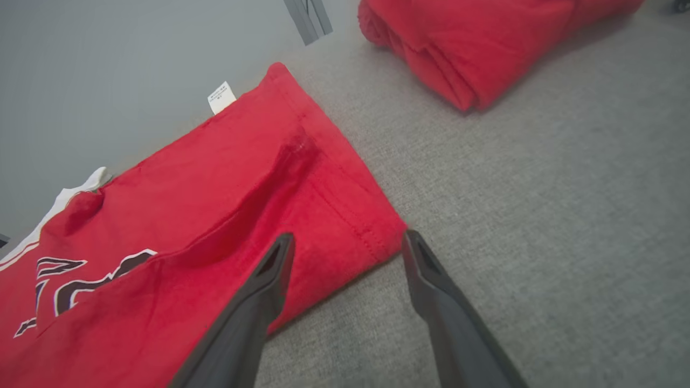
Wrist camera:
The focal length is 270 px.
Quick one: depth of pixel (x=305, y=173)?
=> About 15.9 centimeters.
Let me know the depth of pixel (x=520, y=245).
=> About 10.5 centimeters.
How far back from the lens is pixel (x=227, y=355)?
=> About 6.1 centimeters.
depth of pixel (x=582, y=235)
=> About 9.9 centimeters.
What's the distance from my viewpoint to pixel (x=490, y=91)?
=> About 13.6 centimeters.
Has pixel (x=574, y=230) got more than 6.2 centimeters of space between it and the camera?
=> Yes.
